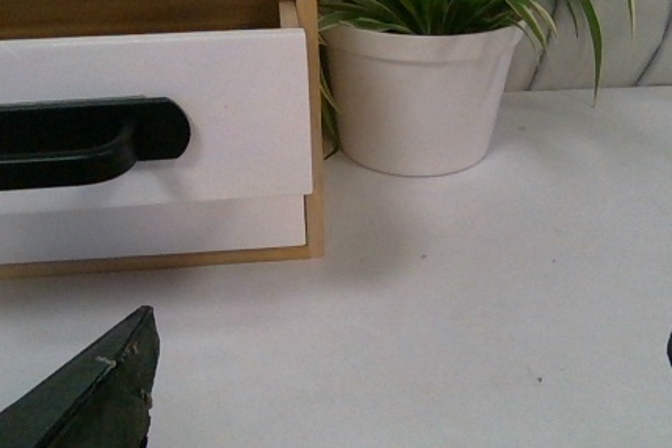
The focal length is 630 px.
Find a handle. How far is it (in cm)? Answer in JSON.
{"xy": [5, 148], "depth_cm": 25.9}
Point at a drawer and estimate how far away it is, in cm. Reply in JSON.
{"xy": [223, 112], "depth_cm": 27.1}
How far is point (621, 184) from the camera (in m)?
0.534
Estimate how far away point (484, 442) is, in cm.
31.2
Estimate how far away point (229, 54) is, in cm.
26.1
